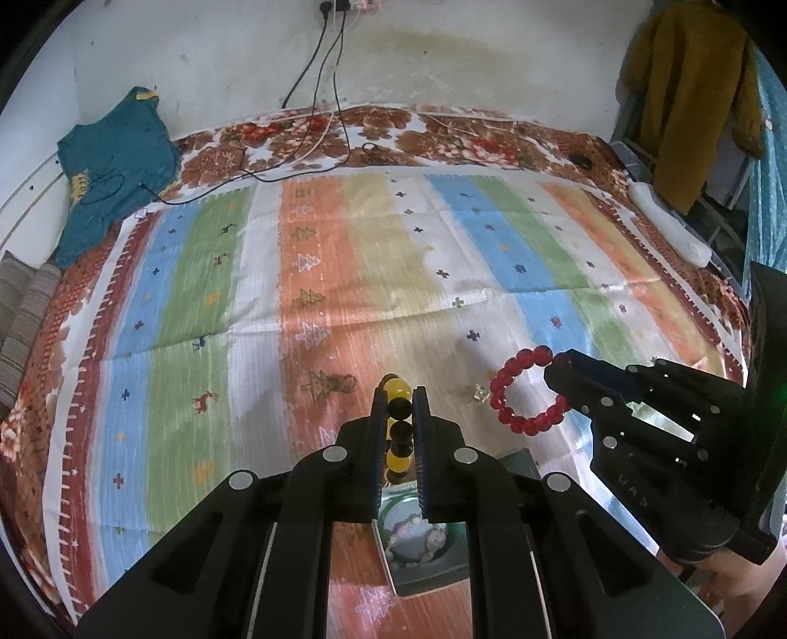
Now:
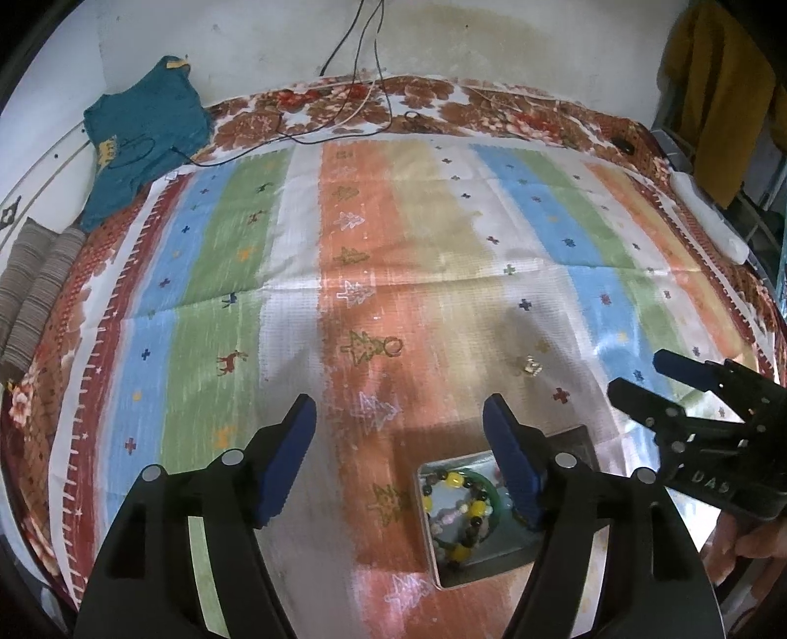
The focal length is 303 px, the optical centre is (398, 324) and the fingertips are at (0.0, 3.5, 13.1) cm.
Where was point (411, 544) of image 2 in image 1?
[375, 560]
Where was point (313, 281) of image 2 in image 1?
[273, 324]
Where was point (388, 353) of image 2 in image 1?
[344, 390]
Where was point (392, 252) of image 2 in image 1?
[347, 292]
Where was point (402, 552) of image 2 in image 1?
[368, 568]
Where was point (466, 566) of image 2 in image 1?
[427, 577]
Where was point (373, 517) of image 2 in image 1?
[338, 537]
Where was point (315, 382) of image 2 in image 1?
[280, 419]
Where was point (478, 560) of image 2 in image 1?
[438, 572]
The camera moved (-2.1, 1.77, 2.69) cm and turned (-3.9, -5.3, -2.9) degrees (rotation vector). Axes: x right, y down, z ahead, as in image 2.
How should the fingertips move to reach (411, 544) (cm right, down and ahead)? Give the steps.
In image 1: (375, 560)
Lens distortion: too large to triangulate
Depth by eye ~ 19.1 cm
Right of the camera ~ 1.0 cm
Down from the camera ~ 17.2 cm
From the fingertips = (right, down, depth) - fingertips = (1.0, 17.2, 19.1) - (0.0, 3.5, 13.1) = (1.0, 13.7, 6.0) cm
If I closed now, would that point be between the fingertips? no
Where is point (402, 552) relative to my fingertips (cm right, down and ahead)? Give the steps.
In image 1: (368, 568)
Lens distortion: too large to triangulate
Depth by eye ~ 18.7 cm
Right of the camera ~ 0.3 cm
Down from the camera ~ 17.9 cm
From the fingertips = (right, down, depth) - fingertips = (0.3, 17.9, 18.7) - (0.0, 3.5, 13.1) = (0.3, 14.4, 5.6) cm
If I closed now, would that point be between the fingertips? no
